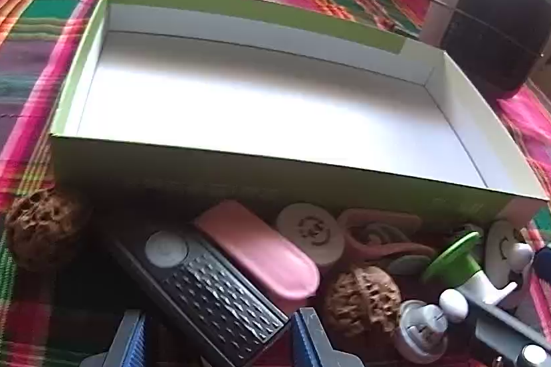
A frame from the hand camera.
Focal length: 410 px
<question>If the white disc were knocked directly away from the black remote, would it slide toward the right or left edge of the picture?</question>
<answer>Right</answer>
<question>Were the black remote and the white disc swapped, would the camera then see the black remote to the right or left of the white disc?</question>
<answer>Right</answer>
